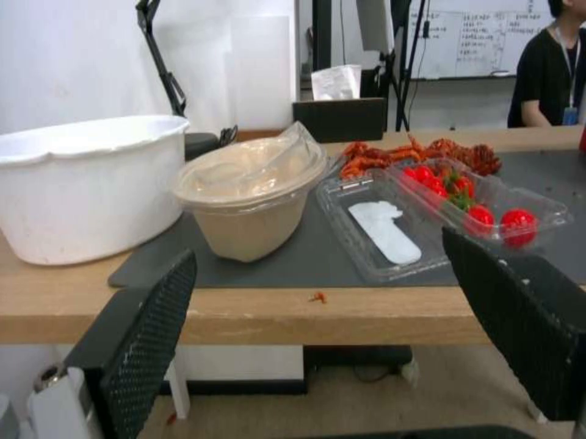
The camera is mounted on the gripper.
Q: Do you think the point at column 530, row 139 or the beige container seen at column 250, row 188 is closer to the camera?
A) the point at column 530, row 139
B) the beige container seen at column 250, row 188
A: B
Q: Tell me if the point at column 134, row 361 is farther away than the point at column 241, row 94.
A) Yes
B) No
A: B
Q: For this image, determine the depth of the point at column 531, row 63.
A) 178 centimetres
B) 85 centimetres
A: A
